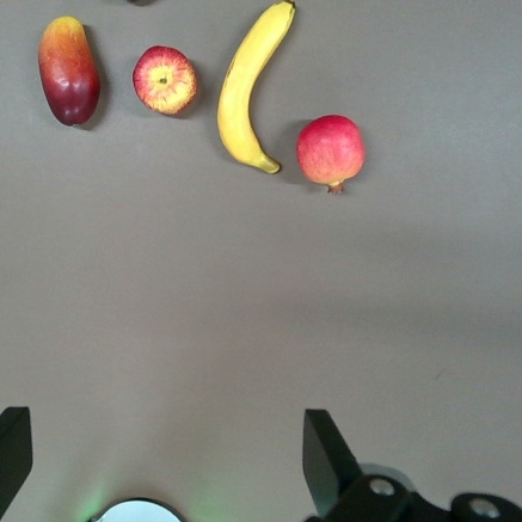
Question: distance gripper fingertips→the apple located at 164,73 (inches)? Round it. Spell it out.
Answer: seventeen inches

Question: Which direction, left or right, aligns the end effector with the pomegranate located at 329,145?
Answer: right

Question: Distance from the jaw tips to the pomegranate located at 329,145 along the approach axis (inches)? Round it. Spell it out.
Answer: fourteen inches

